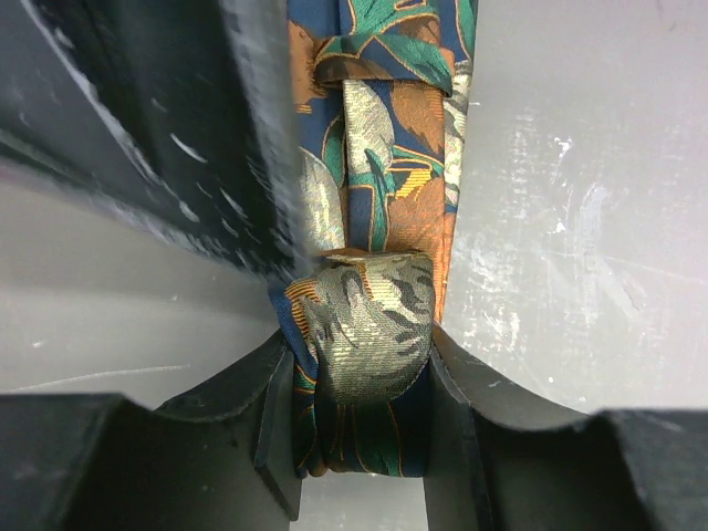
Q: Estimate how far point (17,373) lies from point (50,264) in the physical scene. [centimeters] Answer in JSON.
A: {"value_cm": 4.1}
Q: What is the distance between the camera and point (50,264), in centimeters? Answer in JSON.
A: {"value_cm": 15.4}
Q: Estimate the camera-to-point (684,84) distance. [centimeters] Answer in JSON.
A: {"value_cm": 15.1}
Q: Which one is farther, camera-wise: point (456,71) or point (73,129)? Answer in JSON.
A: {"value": "point (456,71)"}
